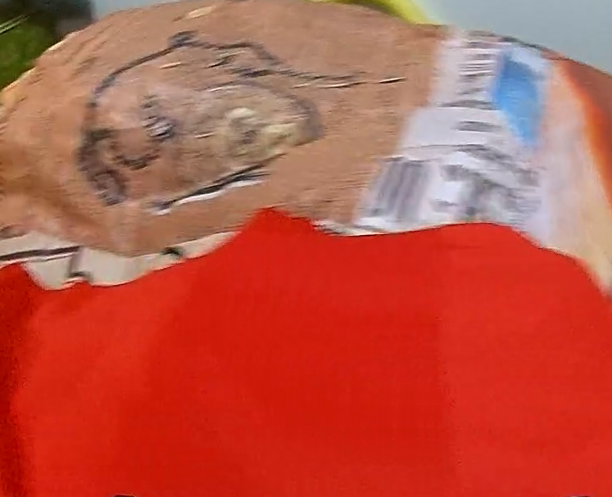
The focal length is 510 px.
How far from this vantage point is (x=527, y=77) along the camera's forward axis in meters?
0.45

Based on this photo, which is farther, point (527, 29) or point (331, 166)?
point (527, 29)

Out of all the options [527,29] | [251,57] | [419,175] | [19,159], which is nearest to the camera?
[419,175]

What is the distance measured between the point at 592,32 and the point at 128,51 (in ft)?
3.44

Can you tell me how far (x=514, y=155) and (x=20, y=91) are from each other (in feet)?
1.55

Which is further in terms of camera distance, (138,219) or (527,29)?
(527,29)

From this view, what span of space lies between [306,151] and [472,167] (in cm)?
14.1

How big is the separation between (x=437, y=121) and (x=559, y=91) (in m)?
0.16

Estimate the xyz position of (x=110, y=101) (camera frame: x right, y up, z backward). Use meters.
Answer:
(-0.184, 0.147, -0.443)

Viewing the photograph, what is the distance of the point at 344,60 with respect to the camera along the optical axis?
1.698 ft

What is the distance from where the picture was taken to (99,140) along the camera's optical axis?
17.38 inches

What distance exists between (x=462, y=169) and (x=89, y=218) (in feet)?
1.07

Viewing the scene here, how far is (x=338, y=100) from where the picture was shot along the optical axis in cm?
47.8

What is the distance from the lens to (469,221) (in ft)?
1.08

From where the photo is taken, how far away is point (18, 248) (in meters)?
0.43

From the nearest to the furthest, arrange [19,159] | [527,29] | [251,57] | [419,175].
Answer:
[419,175] < [19,159] < [251,57] < [527,29]

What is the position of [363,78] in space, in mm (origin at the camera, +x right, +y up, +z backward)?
(55, 177, -498)

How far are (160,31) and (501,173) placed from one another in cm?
38.2

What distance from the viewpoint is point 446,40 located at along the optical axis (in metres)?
0.55

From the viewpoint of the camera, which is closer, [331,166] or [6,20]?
[331,166]

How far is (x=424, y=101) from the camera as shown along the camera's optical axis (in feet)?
1.48

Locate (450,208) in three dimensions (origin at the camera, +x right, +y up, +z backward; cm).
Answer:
(9.6, 2.9, -33.2)

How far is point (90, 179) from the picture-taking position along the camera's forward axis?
0.44 metres
